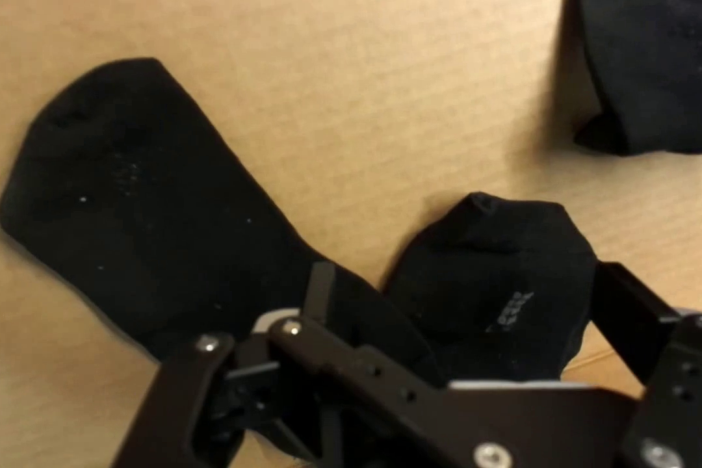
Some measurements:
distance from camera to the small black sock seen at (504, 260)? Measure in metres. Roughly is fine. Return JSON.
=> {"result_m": 0.20}
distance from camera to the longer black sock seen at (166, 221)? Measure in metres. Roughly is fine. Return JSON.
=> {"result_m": 0.18}
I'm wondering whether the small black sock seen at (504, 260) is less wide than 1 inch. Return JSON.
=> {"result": false}
